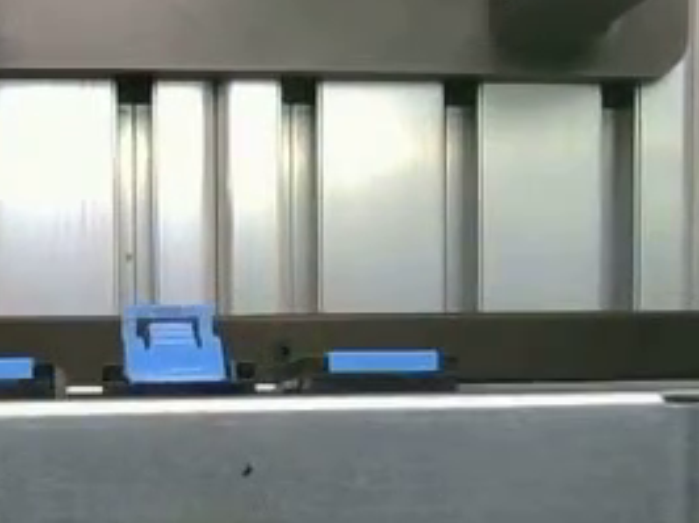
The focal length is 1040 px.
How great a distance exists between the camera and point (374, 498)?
0.083 metres

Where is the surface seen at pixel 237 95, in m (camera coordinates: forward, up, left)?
(0.260, 0.040, 0.028)

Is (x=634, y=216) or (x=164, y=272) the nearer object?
(x=164, y=272)

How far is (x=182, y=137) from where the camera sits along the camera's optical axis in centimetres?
25.6

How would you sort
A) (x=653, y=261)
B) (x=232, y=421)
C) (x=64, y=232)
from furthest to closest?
(x=653, y=261) > (x=64, y=232) > (x=232, y=421)

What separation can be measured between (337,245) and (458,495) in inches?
6.96

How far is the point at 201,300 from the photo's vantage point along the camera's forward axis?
0.827 feet

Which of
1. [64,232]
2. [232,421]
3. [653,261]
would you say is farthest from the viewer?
[653,261]

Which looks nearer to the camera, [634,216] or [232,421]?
[232,421]

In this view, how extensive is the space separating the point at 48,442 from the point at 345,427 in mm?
24

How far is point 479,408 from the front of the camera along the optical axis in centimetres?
8.6

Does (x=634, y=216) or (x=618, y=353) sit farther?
(x=634, y=216)

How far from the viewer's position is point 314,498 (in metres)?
0.082

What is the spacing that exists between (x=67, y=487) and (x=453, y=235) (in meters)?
0.196

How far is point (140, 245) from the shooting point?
251 mm

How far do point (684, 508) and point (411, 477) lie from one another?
23 millimetres

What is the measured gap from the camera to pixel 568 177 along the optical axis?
274 mm

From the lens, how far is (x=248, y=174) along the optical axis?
0.258 meters

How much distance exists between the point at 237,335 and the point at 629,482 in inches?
6.11

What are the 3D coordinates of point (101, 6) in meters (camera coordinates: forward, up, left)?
(0.251, 0.060, 0.059)

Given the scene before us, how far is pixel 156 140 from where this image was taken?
0.255 metres

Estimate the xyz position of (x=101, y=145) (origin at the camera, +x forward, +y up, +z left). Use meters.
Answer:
(0.251, 0.028, 0.060)
